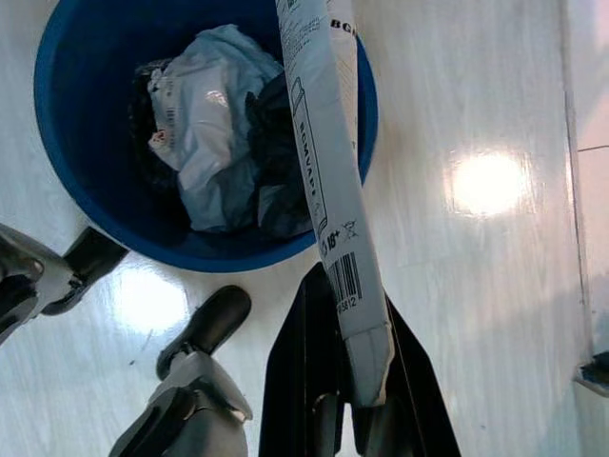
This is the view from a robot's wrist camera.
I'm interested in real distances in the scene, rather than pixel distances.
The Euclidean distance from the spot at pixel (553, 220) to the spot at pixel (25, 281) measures 812 millimetres.
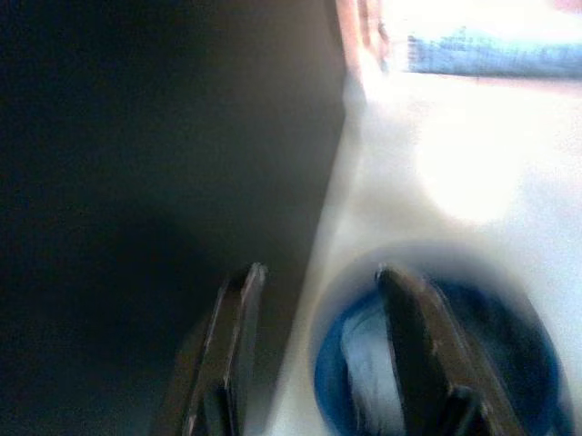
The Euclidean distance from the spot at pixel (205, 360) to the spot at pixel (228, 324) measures 10 millimetres.
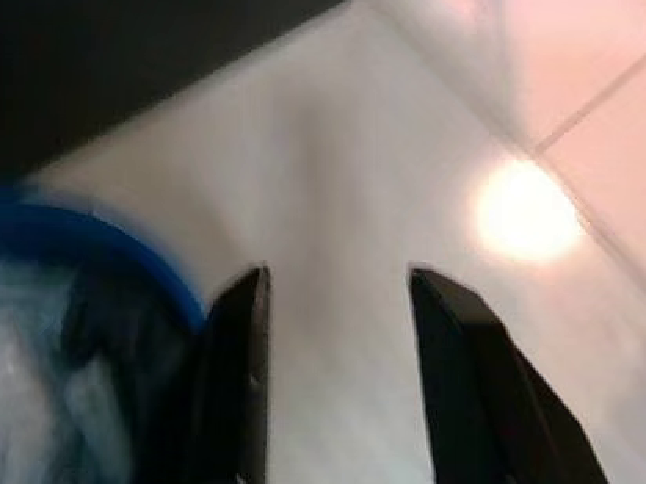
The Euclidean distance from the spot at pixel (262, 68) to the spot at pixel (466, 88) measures 286 millimetres.
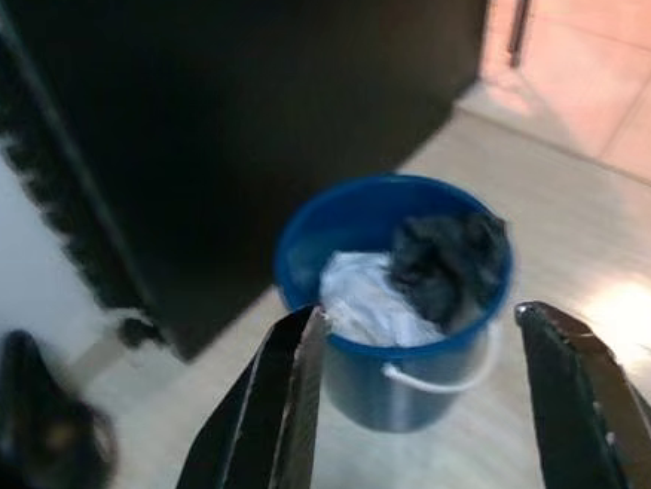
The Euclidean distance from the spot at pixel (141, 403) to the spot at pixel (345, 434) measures 316 millimetres.
